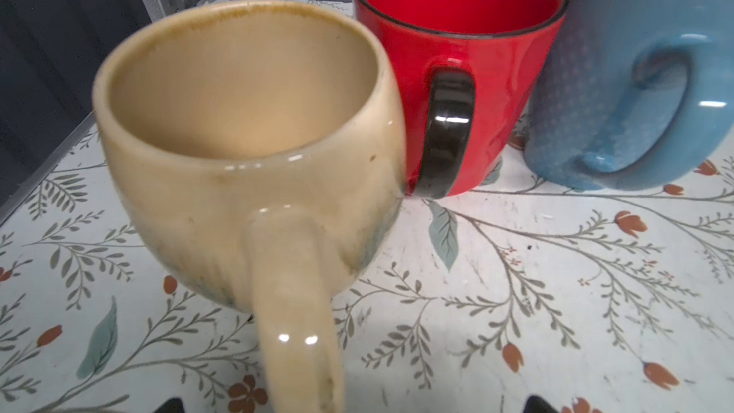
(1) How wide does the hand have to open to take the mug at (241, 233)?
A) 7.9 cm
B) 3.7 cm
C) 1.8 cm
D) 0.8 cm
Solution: A
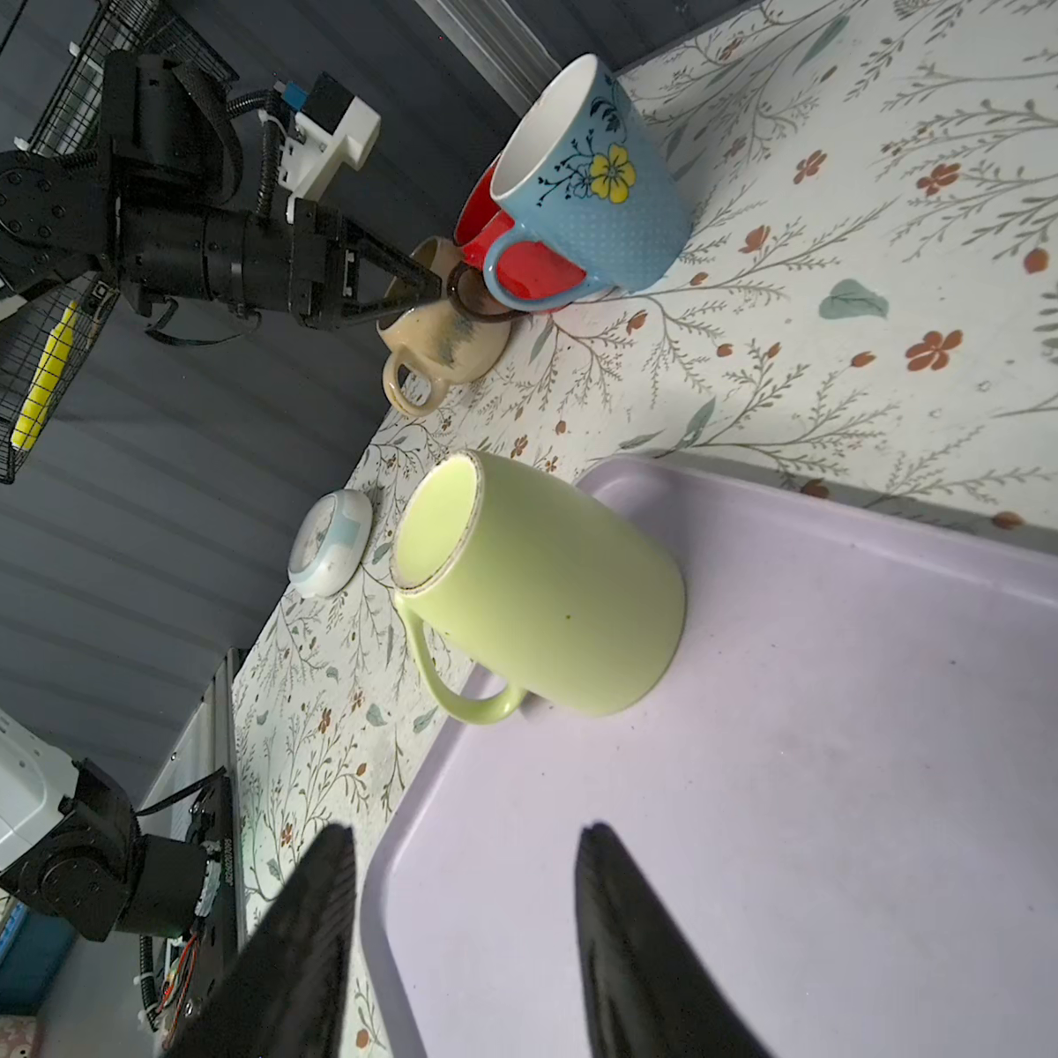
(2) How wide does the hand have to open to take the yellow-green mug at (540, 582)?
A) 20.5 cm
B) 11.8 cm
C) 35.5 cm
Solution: B
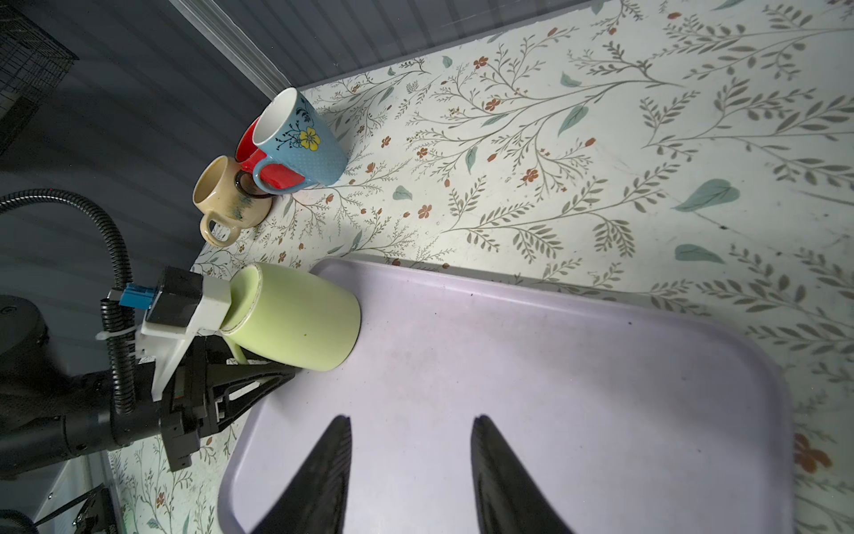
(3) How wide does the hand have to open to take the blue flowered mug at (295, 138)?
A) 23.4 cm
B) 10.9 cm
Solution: B
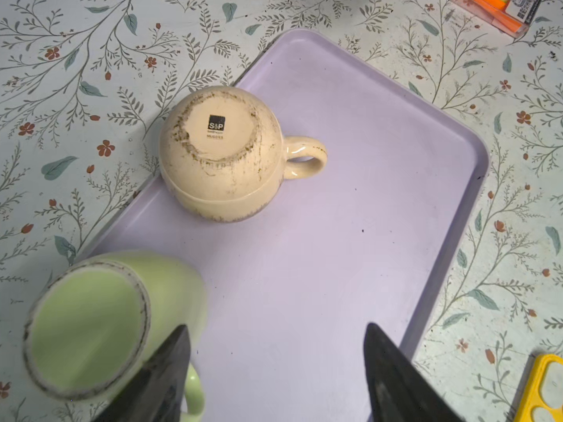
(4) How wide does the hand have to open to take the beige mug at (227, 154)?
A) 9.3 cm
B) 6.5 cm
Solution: A
